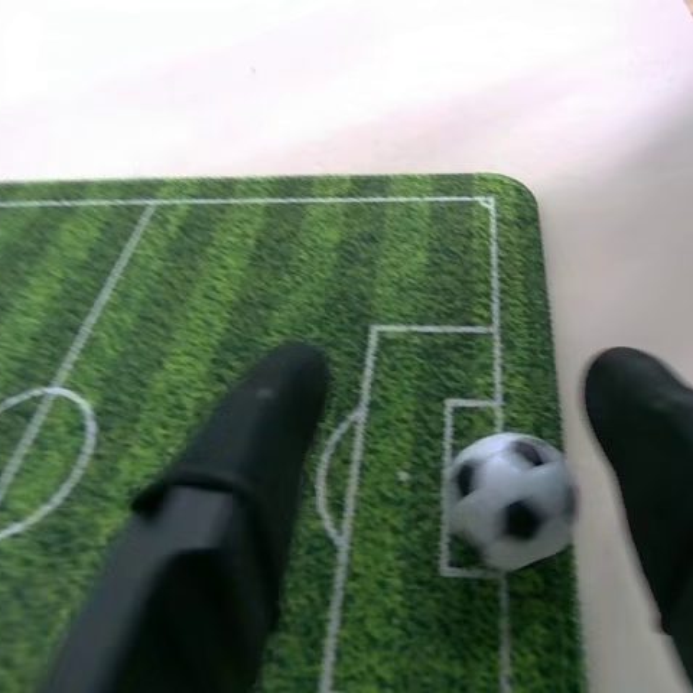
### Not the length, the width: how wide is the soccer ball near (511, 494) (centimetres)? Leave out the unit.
2.3

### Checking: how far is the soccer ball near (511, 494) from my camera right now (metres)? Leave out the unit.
0.095

